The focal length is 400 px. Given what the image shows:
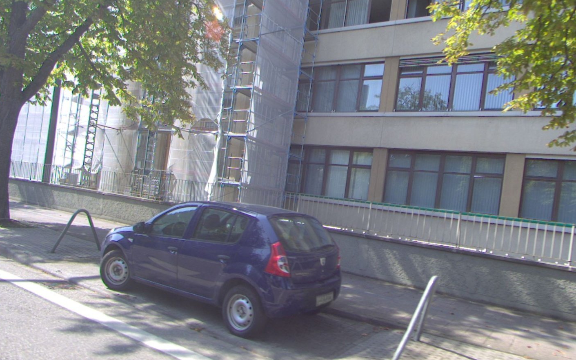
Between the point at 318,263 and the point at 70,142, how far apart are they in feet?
80.4

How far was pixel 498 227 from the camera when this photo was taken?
15362 millimetres

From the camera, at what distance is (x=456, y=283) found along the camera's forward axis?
778 centimetres

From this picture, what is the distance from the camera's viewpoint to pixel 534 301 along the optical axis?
22.8 feet

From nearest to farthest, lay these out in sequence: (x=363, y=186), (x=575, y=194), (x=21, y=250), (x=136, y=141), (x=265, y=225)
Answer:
(x=265, y=225), (x=21, y=250), (x=575, y=194), (x=363, y=186), (x=136, y=141)

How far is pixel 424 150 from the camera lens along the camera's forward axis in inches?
699

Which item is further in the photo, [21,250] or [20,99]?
[20,99]

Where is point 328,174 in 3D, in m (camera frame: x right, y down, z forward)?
(2.08, -0.26, 20.71)

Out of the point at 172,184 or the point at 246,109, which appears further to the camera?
the point at 172,184

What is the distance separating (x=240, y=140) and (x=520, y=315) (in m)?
14.4

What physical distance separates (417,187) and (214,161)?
9.25 meters

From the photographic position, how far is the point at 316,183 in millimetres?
21190

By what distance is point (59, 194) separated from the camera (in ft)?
55.2

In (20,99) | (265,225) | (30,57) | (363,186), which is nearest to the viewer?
(265,225)

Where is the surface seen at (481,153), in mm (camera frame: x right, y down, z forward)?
(8122, -1086, 16359)

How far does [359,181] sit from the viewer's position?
1980 cm

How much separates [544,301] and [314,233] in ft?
15.7

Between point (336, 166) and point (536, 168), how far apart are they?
360 inches

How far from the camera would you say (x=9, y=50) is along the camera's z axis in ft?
34.4

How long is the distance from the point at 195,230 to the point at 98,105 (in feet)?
59.5

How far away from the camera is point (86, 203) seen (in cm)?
1571

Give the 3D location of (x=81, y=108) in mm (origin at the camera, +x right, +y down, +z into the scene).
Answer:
(-12068, -3956, 25191)

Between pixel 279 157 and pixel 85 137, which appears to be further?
pixel 85 137
